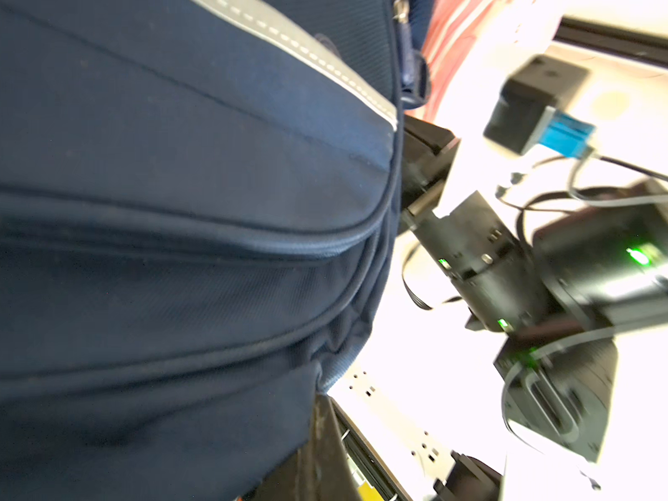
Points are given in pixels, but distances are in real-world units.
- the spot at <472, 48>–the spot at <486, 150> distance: 12.0 in.
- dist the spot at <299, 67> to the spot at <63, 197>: 2.3 in.
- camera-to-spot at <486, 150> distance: 5.5 in.
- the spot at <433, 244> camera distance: 7.9 in.
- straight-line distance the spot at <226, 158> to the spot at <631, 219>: 7.1 in.
